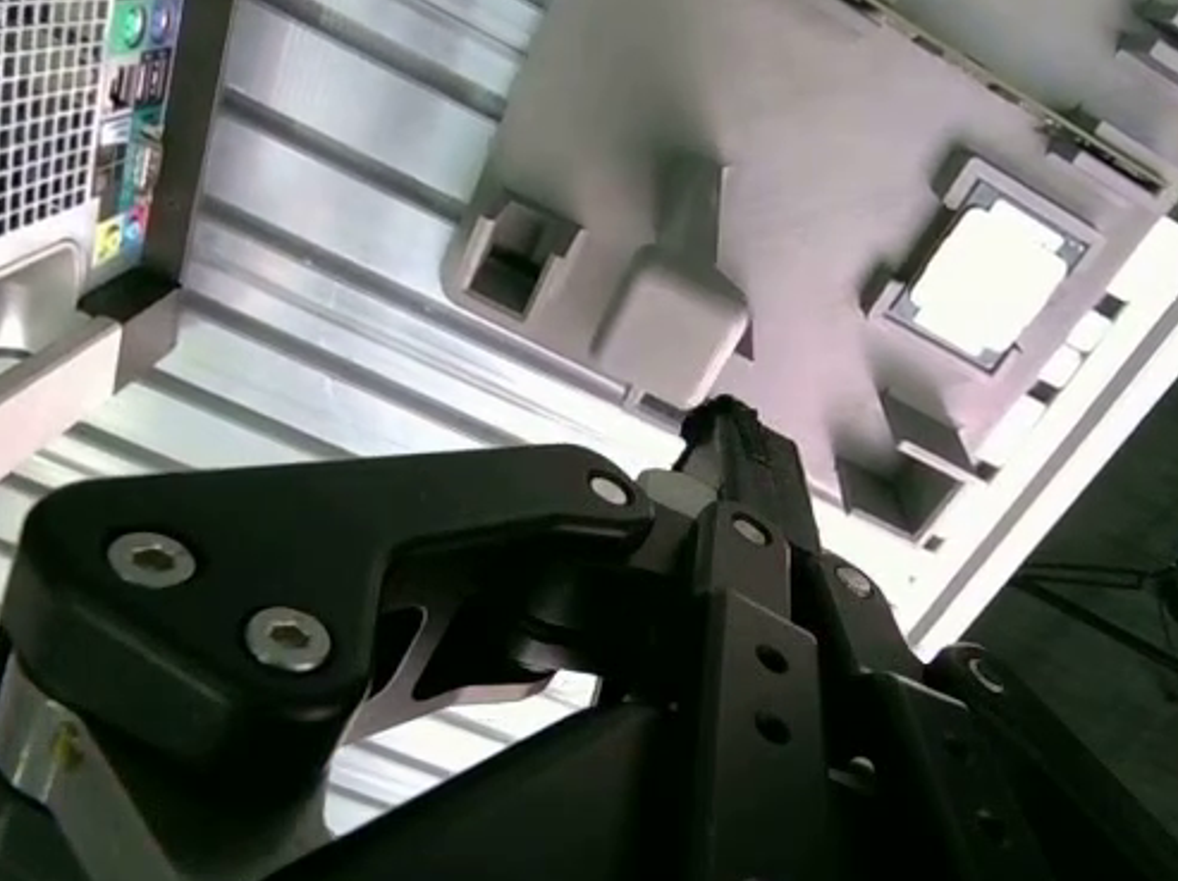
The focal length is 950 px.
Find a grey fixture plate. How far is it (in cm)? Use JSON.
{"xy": [835, 130], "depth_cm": 32.0}
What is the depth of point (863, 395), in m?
0.372
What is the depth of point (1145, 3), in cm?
29.7
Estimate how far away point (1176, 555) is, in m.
1.396
